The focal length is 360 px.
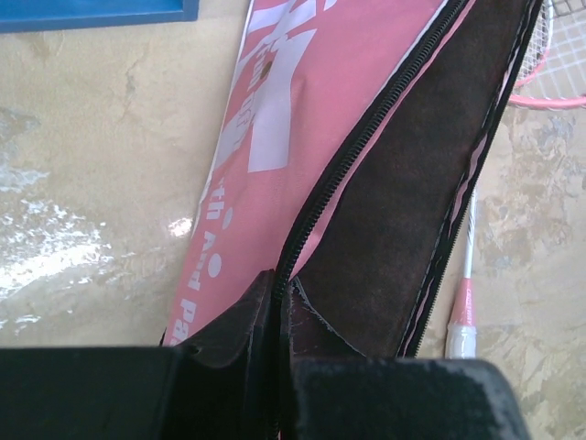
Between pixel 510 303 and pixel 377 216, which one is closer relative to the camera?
pixel 377 216

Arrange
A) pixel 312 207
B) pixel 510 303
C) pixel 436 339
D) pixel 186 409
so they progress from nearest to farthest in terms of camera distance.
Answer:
pixel 186 409 < pixel 312 207 < pixel 436 339 < pixel 510 303

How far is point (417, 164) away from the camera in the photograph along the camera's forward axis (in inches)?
8.86

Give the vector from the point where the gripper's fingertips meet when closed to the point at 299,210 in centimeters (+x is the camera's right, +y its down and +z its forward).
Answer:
(0.8, -2.9, -2.2)

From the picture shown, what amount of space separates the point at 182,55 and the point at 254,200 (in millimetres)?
198

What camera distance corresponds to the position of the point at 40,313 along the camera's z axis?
0.765ft

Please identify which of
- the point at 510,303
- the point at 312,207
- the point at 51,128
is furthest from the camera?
the point at 510,303

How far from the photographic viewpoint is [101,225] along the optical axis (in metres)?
0.250

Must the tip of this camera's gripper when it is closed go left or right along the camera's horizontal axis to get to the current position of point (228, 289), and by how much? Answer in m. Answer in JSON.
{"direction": "left", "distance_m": 0.021}

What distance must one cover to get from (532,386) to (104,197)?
0.441 metres

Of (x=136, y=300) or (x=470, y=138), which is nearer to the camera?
(x=470, y=138)

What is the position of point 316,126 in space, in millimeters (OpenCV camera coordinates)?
(6, -35, 131)

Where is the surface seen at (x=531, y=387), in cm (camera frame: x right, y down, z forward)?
(24.2, 17.1, 36.7)

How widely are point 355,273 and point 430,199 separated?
0.068m

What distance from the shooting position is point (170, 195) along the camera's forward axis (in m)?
0.268

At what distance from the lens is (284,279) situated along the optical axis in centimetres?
11.8

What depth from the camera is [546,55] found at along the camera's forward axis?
1.380 feet

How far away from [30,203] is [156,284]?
9.8cm

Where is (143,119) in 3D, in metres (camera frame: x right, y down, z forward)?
(-0.117, -0.078, 0.266)

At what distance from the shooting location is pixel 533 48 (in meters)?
0.415

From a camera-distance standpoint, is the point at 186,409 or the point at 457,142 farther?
the point at 457,142

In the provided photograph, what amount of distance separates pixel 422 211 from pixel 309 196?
0.408 feet

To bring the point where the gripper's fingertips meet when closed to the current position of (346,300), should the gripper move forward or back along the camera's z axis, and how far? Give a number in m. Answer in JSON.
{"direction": "forward", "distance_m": 0.062}

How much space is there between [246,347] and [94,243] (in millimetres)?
216

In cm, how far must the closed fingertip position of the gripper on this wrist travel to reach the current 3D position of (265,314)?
4.7

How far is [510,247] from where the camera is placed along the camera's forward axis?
375mm

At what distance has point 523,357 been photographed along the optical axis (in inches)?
14.47
